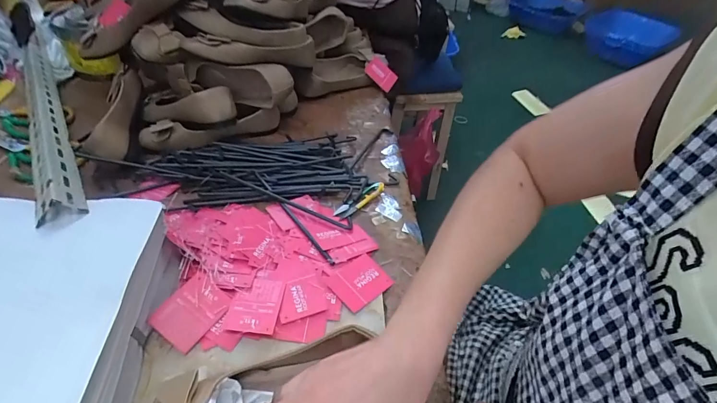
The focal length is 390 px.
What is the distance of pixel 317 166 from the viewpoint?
0.654 meters

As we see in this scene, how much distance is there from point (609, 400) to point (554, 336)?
5.3 centimetres

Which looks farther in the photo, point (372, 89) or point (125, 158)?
point (372, 89)

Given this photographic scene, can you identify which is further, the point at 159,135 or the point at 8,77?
the point at 8,77

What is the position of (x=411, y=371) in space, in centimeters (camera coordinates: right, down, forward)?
(3.8, 12.3, 27.9)

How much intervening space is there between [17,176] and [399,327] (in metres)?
0.646

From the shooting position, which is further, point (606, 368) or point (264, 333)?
point (264, 333)

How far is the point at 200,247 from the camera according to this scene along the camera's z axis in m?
0.492

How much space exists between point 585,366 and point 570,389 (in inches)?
0.83

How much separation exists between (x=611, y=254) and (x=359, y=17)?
979 mm

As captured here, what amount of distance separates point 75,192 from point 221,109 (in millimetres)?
256

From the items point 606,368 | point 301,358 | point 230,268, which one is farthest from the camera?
point 230,268

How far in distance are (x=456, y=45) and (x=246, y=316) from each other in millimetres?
2693

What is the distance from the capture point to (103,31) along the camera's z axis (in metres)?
0.641

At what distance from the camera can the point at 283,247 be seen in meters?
0.507

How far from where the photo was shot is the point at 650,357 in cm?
18.3

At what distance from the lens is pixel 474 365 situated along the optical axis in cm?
46.3

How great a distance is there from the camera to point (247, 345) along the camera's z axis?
41.7 cm

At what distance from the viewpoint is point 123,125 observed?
2.028ft

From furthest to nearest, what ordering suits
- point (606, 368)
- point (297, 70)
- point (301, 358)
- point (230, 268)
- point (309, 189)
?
point (297, 70) → point (309, 189) → point (230, 268) → point (301, 358) → point (606, 368)

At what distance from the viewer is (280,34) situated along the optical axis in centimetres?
66.3

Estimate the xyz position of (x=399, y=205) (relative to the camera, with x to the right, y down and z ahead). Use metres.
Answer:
(0.064, 0.006, 0.605)

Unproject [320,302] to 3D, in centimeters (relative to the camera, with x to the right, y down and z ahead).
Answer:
(-4.5, 11.8, 45.3)
